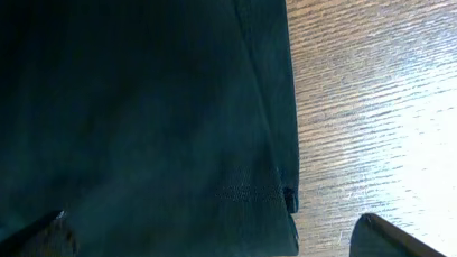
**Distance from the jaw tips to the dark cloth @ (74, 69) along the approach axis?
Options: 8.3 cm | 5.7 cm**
8.3 cm

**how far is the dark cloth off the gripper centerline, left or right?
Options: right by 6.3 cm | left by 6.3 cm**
left by 6.3 cm

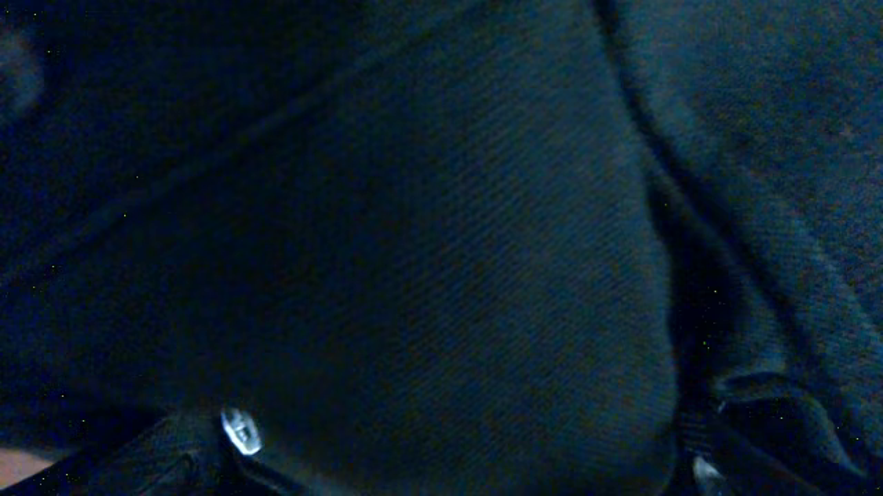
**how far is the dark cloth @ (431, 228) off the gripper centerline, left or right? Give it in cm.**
left by 0.1 cm

